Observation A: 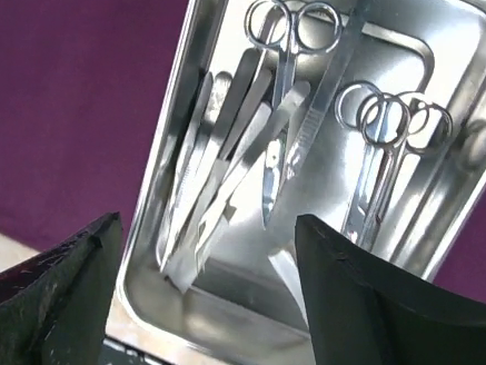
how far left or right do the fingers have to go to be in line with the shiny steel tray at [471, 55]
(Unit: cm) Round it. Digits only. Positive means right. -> +13
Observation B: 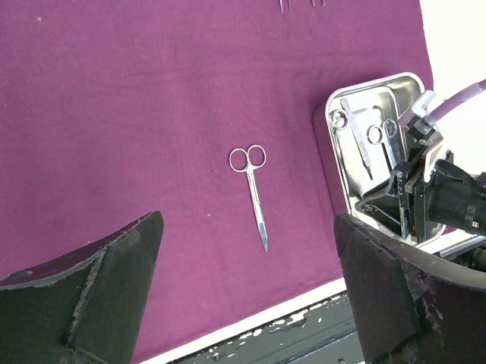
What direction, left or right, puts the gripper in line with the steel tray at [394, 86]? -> right
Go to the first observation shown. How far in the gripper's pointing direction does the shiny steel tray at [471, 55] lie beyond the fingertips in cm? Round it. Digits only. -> 10
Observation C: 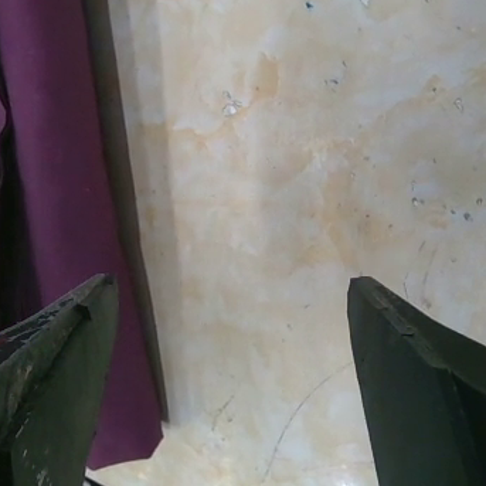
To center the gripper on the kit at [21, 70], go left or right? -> left
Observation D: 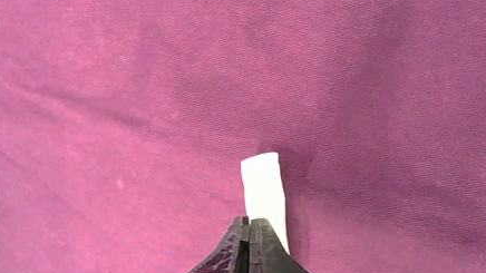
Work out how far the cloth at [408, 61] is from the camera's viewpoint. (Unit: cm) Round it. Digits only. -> 13
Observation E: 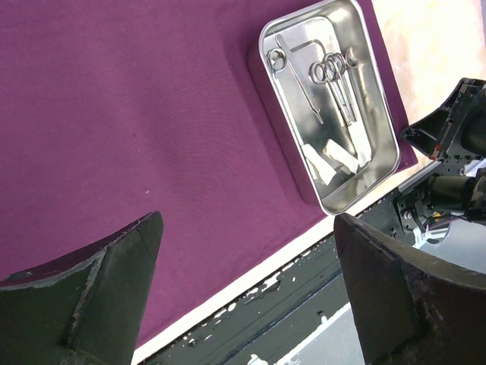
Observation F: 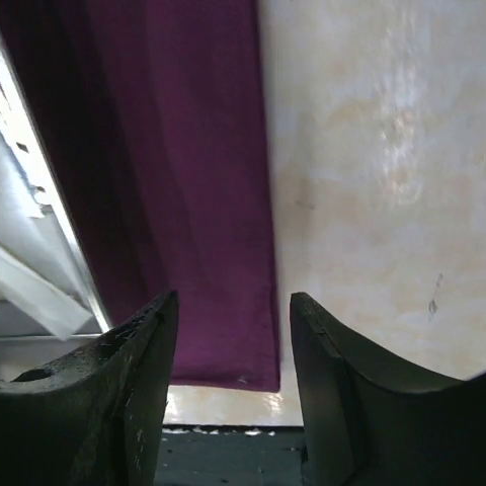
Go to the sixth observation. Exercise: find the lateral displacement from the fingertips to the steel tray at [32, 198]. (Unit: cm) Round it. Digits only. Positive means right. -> -9
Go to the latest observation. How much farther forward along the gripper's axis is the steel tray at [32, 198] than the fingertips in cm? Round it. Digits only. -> 5
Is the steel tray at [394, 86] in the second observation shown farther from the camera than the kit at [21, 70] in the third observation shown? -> Yes
